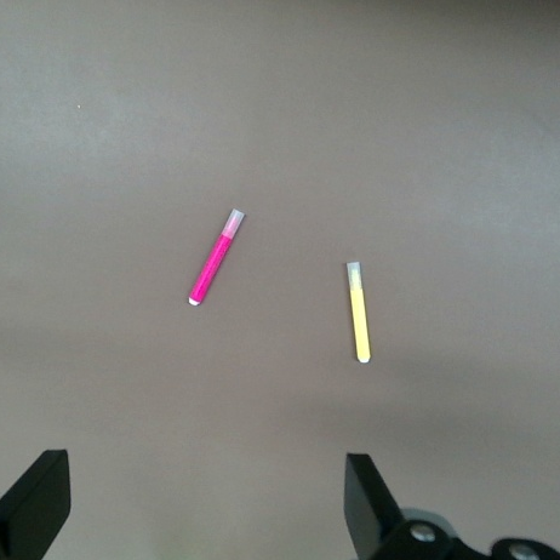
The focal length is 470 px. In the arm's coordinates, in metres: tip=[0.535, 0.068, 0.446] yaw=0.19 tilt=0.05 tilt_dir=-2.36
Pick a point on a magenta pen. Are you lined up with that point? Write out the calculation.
Magenta pen: pixel (222, 245)
Going straight down, the gripper lands at: (245, 289)
Offset right in the picture ≈ -0.029 m
Offset up in the picture ≈ 0.057 m
Picture right, in the arm's axes = (cos(yaw), sin(yaw)) = (cos(0.19), sin(0.19)) = (0.982, 0.189)
Picture up, in the arm's axes = (-sin(yaw), cos(yaw)) = (-0.189, 0.982)
Move = offset right × picture right + offset up × picture up = -0.029 × (0.982, 0.189) + 0.057 × (-0.189, 0.982) = (-0.039, 0.050) m
Goal = tip + move = (0.535, 0.068) + (-0.039, 0.050) = (0.496, 0.118) m
Distance to move = √((-0.039)² + 0.050²) = 0.063 m
Lined up (within 0.02 m)? 0.063 ≥ 0.02, so no
